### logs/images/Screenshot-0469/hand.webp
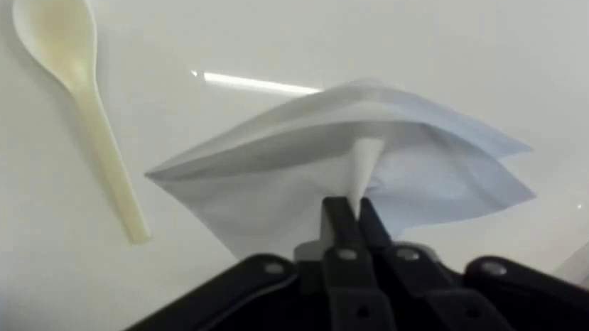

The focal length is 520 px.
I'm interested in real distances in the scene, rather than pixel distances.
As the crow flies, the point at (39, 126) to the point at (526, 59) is 33.0 centimeters.
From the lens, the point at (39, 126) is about 25.9 centimeters away.
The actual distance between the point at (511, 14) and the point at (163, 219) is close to 27.5 centimeters.
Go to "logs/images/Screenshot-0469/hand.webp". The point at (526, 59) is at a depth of 39.3 centimeters.
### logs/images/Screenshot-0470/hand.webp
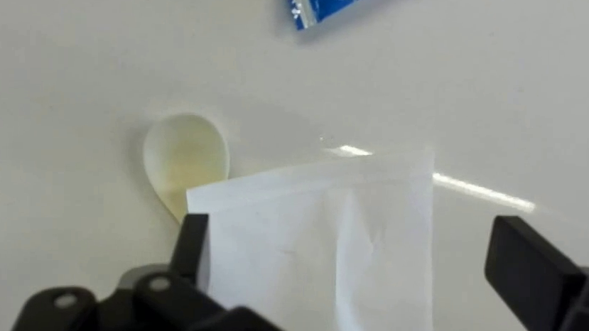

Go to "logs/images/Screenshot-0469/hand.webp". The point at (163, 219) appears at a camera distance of 29.8 centimeters.
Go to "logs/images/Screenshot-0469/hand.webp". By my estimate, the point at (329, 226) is 14.9 centimeters from the camera.
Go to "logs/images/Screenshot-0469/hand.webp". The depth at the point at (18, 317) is 27.3 centimeters.
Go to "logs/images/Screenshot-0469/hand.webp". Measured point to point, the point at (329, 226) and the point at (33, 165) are 18.5 centimeters apart.
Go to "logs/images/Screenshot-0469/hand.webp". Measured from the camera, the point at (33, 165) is 26.1 centimeters away.
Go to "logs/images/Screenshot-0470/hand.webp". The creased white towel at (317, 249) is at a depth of 25.4 centimeters.
